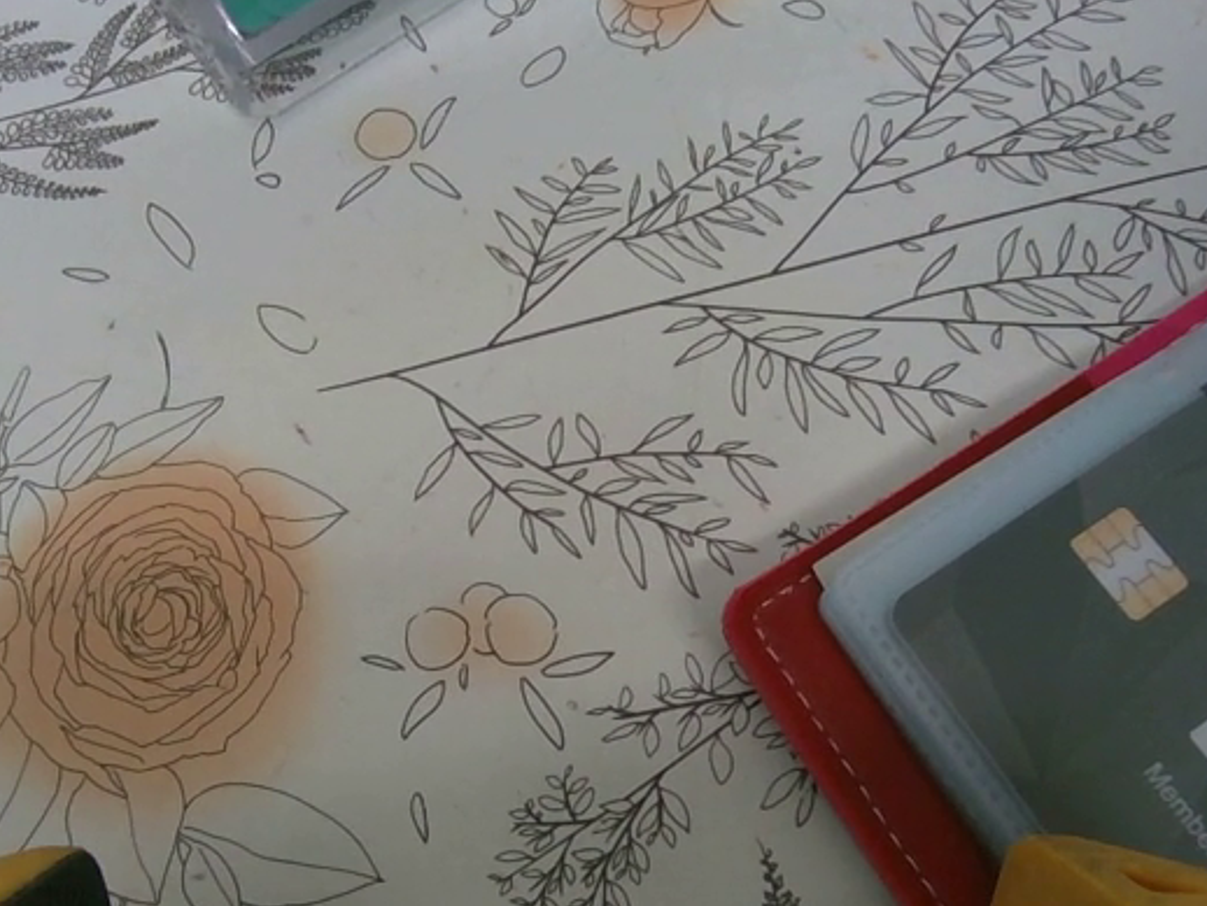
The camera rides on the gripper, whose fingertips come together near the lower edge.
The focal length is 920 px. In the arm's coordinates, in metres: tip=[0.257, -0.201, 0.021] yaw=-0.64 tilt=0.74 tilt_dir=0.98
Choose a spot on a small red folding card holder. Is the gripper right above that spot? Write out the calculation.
Small red folding card holder: pixel (919, 844)
Spot straight below the gripper: (554, 880)
Offset right in the picture ≈ 0.040 m
Offset up in the picture ≈ 0.003 m
Picture right, in the arm's axes = (cos(yaw), sin(yaw)) = (cos(-0.64), sin(-0.64)) = (0.802, -0.597)
Picture up, in the arm's axes = (-sin(yaw), cos(yaw)) = (0.597, 0.802)
Move = offset right * picture right + offset up * picture up = 0.040 * (0.802, -0.597) + 0.003 * (0.597, 0.802) = (0.034, -0.021) m
Goal = tip + move = (0.257, -0.201) + (0.034, -0.021) = (0.291, -0.222) m
Distance to move = sqrt(0.034^2 + (-0.021)^2) = 0.040 m
Lined up (within 0.02 m)? 0.040 >= 0.02, so no
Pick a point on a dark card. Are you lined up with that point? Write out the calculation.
Dark card: pixel (1105, 639)
Spot straight below the gripper: (554, 880)
Offset right in the picture ≈ 0.063 m
Offset up in the picture ≈ 0.024 m
Picture right, in the arm's axes = (cos(yaw), sin(yaw)) = (cos(-0.64), sin(-0.64)) = (0.802, -0.597)
Picture up, in the arm's axes = (-sin(yaw), cos(yaw)) = (0.597, 0.802)
Move = offset right * picture right + offset up * picture up = 0.063 * (0.802, -0.597) + 0.024 * (0.597, 0.802) = (0.065, -0.018) m
Goal = tip + move = (0.257, -0.201) + (0.065, -0.018) = (0.322, -0.219) m
Distance to move = sqrt(0.065^2 + (-0.018)^2) = 0.067 m
Lined up (within 0.02 m)? 0.067 >= 0.02, so no
